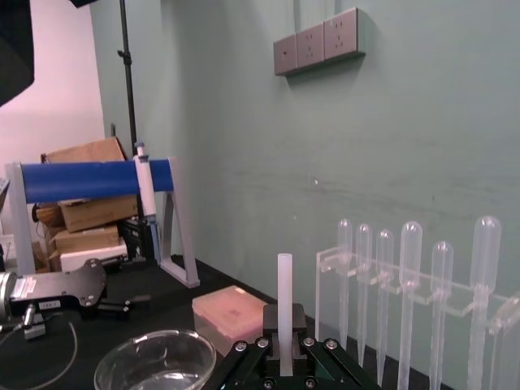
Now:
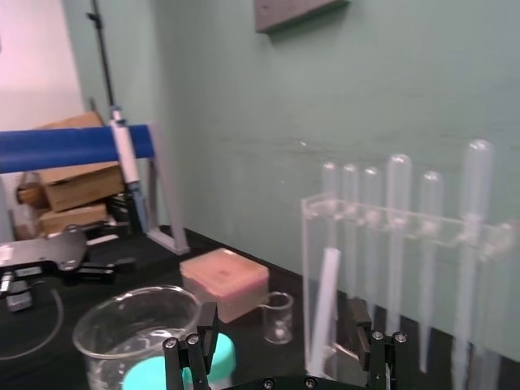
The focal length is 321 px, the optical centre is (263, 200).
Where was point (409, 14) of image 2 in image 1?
[422, 68]
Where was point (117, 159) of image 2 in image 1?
[137, 192]
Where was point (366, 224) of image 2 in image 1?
[379, 283]
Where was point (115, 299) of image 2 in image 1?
[133, 341]
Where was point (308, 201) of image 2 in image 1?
[322, 255]
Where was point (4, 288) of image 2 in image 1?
[26, 321]
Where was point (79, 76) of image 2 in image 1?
[102, 103]
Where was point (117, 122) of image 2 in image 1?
[140, 157]
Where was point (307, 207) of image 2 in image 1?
[321, 261]
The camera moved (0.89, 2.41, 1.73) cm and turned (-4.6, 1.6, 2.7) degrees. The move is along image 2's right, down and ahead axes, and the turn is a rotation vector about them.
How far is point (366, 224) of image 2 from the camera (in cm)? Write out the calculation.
Same point in image 1: (379, 283)
Lens distortion: small
Without the rotation = (379, 283) rotated by (4.6, -1.6, -2.7) degrees = (370, 250)
Shift in y = 250 - 224 = 26 px
Pixels from centre = 250 - 200 = 50 px
Depth = (focal length * move down - pixels from centre * move ahead) / shift = (321 * 2.41 - 50 * 1.73) / 26 = (773.61 - 86.5) / 26 = 687.11 / 26 = 26.4 cm
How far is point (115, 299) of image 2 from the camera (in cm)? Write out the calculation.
Same point in image 1: (133, 341)
Lens distortion: small
Without the rotation = (133, 341) rotated by (4.6, -1.6, -2.7) degrees = (133, 319)
Shift in y = 319 - 299 = 20 px
Pixels from centre = 319 - 200 = 119 px
Depth = (focal length * move down - pixels from centre * move ahead) / shift = (321 * 2.41 - 119 * 1.73) / 20 = (773.61 - 205.87) / 20 = 567.74 / 20 = 28.4 cm
